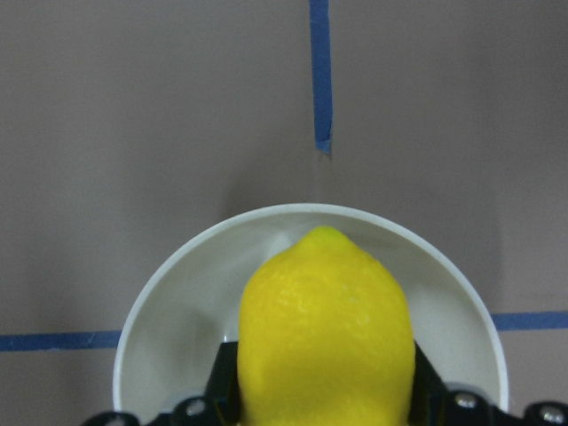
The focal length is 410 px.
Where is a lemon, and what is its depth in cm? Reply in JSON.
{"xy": [326, 355], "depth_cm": 11.5}
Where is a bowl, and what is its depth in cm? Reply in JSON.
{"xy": [184, 312], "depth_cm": 19.3}
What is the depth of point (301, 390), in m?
0.114
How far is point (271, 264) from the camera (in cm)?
13.7
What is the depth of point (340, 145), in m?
0.219
